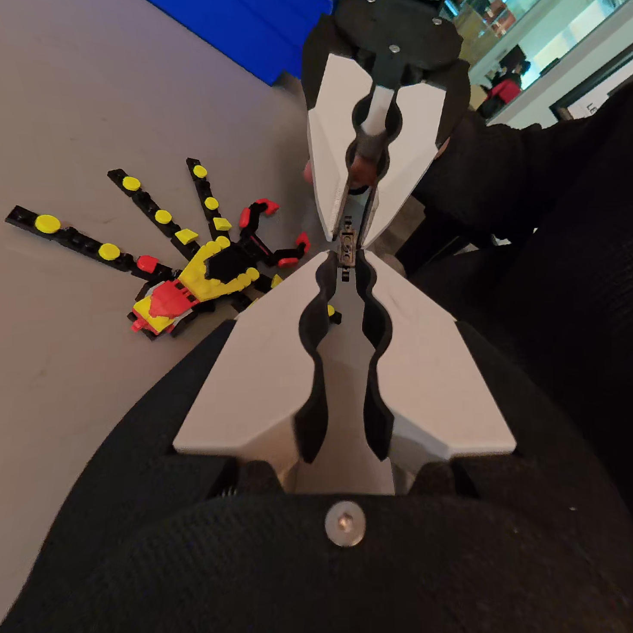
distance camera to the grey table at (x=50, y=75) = 20.5 cm.
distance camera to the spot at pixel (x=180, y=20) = 30.8 cm.
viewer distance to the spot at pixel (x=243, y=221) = 22.1 cm.
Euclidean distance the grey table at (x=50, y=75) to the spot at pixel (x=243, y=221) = 13.3 cm.
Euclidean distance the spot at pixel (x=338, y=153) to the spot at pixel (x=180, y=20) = 28.7 cm.
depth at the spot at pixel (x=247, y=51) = 32.9 cm.
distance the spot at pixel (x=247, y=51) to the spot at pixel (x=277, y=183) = 15.8 cm.
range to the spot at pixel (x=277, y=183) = 28.9 cm.
